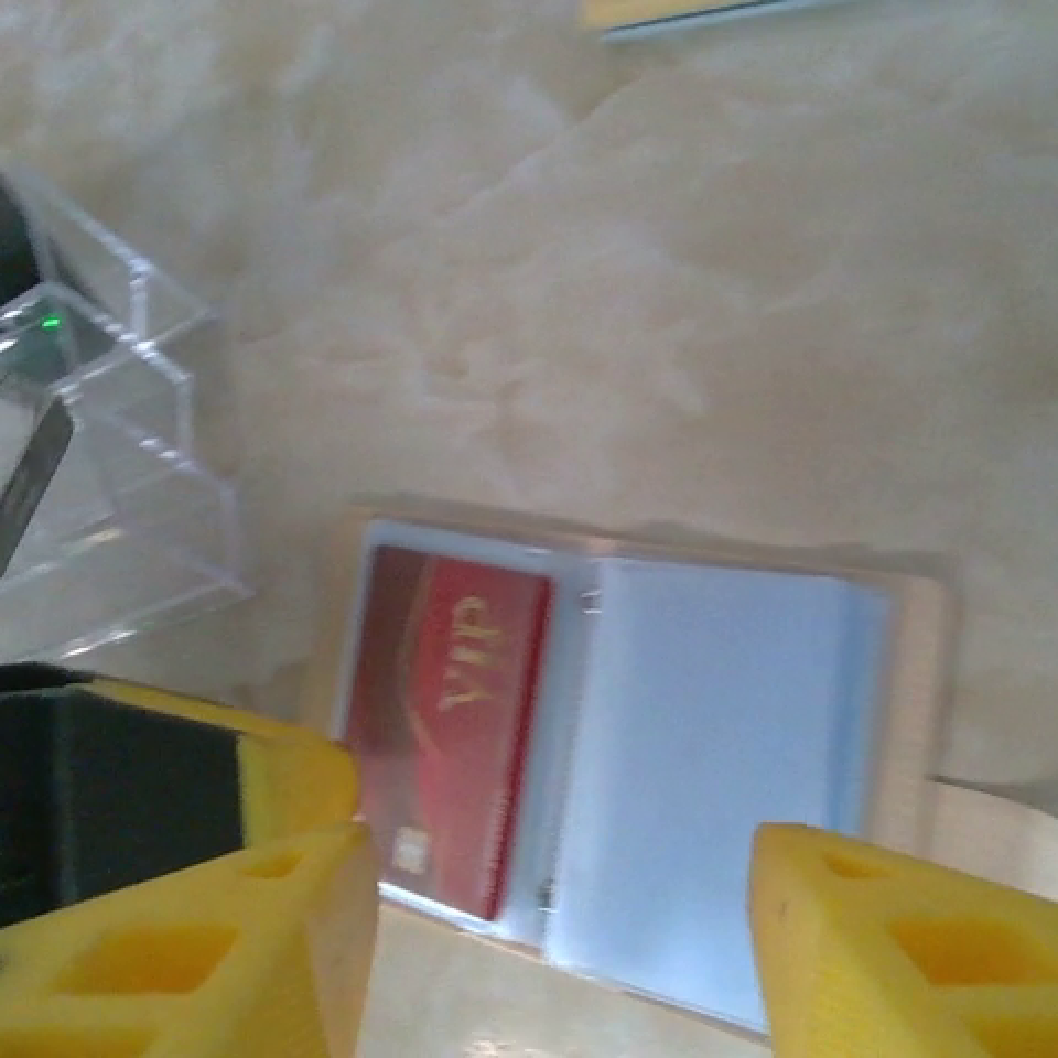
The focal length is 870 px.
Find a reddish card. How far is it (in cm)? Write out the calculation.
Position in the image: (455, 629)
Edge pixels: (411, 888), (463, 564)
Apparent size = √((463 − 411)² + (888 − 564)²) = 328 px
Real size ≈ 8.3 cm
Depth = focal length × real size / apparent size = 870 × 8.3 / 328 = 22.0 cm
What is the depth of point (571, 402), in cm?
22.5
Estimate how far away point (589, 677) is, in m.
0.206
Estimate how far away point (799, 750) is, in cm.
18.3
